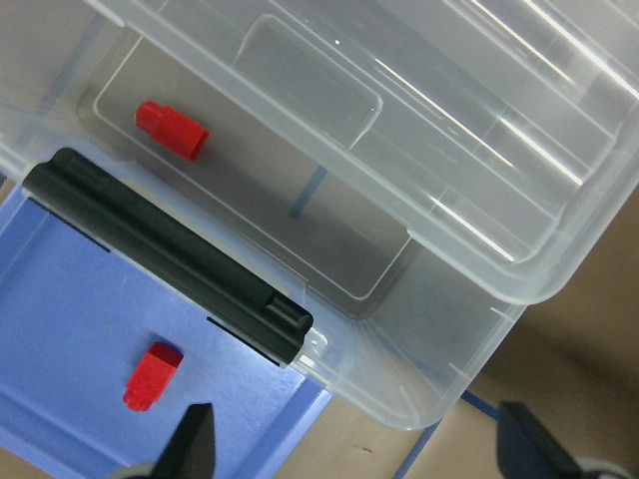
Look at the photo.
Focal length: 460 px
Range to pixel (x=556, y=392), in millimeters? Approximately 486 millimeters
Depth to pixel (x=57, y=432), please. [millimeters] Approximately 429 millimeters
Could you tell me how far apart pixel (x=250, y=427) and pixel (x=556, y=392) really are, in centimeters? Approximately 32.1 centimeters
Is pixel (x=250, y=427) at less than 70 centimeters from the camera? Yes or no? Yes
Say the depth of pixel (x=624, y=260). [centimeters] Approximately 48.0 centimeters
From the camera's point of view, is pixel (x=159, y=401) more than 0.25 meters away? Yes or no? Yes
